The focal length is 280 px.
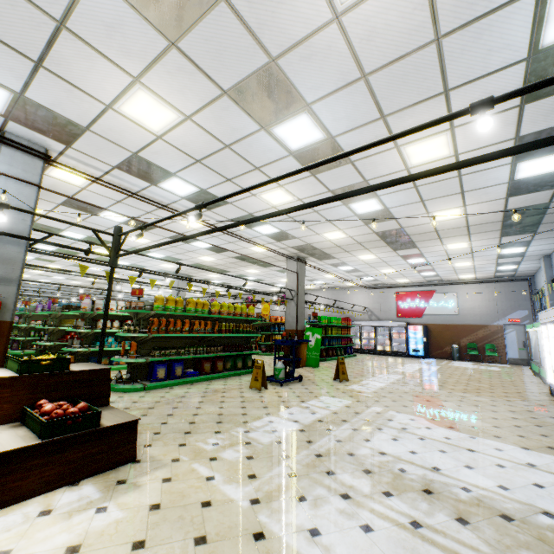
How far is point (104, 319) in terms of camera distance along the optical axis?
17.2 ft

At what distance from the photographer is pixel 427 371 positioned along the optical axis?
11695 mm

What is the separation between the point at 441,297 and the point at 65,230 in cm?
2060

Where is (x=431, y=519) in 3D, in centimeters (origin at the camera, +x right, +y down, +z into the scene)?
(135, 211, 241)

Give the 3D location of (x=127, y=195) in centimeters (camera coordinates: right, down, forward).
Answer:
(-374, -205, 693)

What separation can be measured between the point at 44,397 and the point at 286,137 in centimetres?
525

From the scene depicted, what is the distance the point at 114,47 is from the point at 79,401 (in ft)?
14.6

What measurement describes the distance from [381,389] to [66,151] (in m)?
9.45

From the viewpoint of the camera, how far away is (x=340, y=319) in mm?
16250

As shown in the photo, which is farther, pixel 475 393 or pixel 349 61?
pixel 475 393

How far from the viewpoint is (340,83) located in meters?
3.90

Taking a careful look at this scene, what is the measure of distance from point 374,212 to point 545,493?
21.8ft

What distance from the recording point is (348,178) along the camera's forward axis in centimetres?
633

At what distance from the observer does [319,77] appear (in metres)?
3.81

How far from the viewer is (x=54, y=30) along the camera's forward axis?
3.32m

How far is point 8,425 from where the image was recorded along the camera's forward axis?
9.77 feet

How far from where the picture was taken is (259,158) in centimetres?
570

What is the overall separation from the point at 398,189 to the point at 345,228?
2.78 meters

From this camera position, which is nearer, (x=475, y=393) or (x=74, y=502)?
(x=74, y=502)

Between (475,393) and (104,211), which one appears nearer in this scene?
(475,393)

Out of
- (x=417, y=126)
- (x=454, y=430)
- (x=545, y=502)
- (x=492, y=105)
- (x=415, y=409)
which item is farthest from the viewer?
(x=415, y=409)

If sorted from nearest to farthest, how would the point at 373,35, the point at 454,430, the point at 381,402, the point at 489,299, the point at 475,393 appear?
the point at 373,35 < the point at 454,430 < the point at 381,402 < the point at 475,393 < the point at 489,299

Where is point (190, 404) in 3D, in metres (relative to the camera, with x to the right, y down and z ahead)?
(-1.76, 2.61, 5.66)
